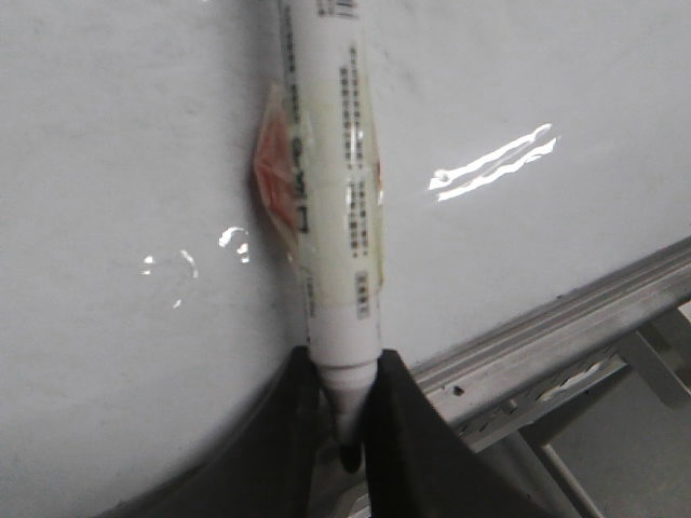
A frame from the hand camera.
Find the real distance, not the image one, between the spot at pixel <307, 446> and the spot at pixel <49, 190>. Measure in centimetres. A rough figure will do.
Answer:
approximately 7 cm
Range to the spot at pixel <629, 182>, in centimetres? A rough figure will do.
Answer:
approximately 17 cm
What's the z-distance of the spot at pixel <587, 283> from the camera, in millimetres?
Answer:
approximately 165 mm
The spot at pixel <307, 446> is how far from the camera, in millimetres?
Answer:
approximately 85 mm
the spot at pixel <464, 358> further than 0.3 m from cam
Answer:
nope
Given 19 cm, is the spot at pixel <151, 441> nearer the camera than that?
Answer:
yep
